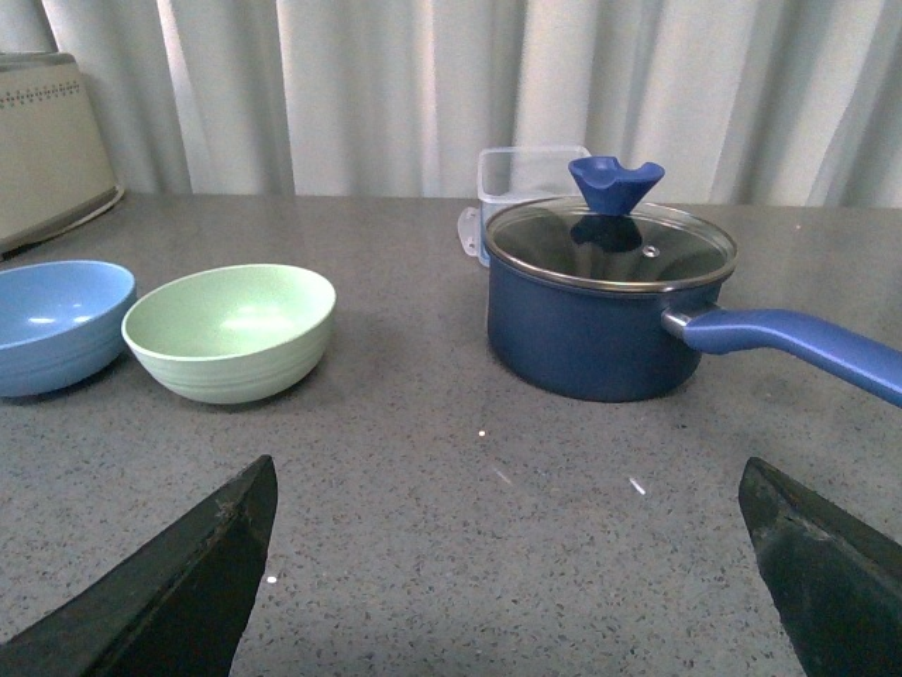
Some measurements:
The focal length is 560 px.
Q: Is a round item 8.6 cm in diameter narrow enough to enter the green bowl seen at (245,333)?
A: yes
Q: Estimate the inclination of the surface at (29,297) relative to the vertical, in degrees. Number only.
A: 24
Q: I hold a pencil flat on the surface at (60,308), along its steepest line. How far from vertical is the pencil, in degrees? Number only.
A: 33
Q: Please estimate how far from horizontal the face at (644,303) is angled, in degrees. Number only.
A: 86
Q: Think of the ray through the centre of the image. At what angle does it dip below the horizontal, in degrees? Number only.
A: 30
